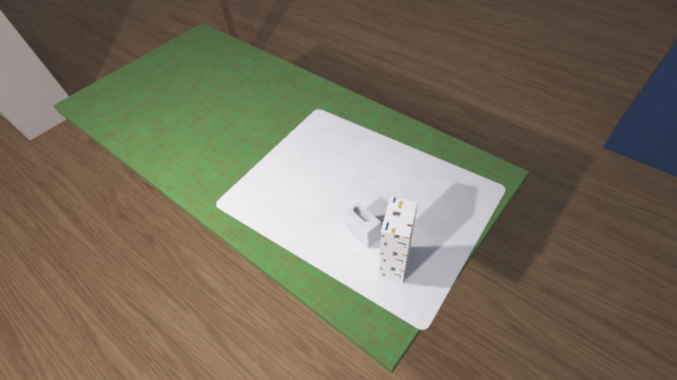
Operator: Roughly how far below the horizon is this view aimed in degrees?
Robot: Approx. 50 deg
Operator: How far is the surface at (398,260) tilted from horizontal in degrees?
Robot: Approx. 90 deg
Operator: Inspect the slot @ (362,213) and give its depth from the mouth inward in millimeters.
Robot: Approx. 15 mm
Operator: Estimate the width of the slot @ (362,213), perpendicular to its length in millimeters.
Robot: Approx. 18 mm
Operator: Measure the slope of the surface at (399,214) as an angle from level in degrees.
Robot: Approx. 0 deg
